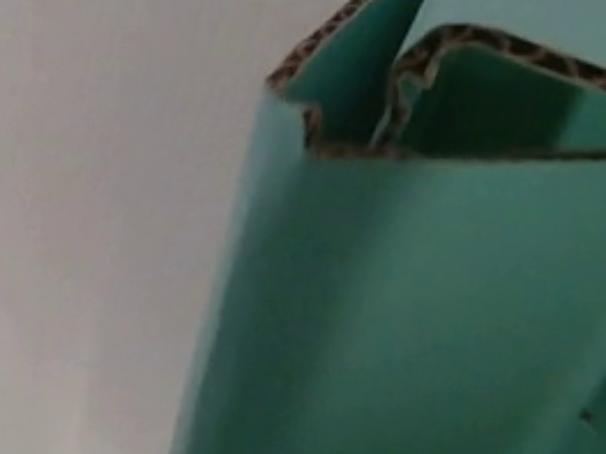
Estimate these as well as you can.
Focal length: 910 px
- How far into the scene is point (x=201, y=201), counting from the camera (inches)?
- Approximately 5.0 in.
- How far into the scene is point (x=270, y=351), counting from the camera (inches)?
- Approximately 2.9 in.
- How far into the scene is point (x=65, y=194), counting from the camera (inches)?
- Approximately 5.3 in.
- How far into the scene is point (x=12, y=369), counting from the camera (inches)?
- Approximately 6.3 in.
